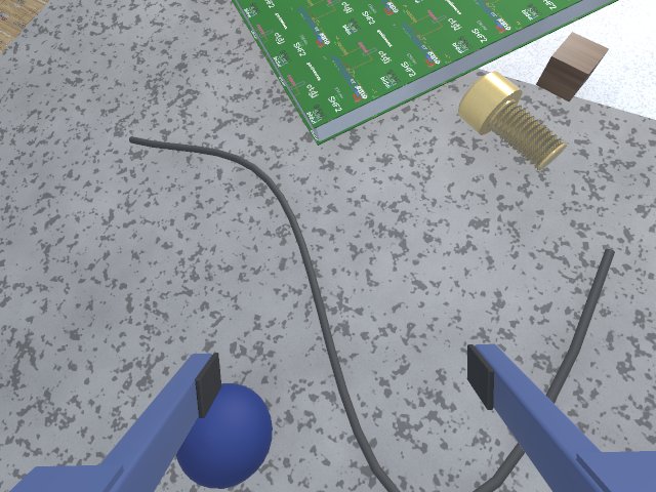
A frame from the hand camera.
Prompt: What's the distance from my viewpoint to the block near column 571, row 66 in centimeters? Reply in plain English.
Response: Measured from the camera, the block near column 571, row 66 is 22.6 centimetres away.

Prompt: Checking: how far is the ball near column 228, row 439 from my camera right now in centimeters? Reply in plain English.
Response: The photo places the ball near column 228, row 439 at a depth of 15.8 centimetres.

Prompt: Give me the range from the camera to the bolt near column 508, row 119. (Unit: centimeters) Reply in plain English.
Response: Measured from the camera, the bolt near column 508, row 119 is 21.9 centimetres away.

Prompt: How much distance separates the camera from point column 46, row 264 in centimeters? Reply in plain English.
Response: The range from the camera to point column 46, row 264 is 24.0 centimetres.

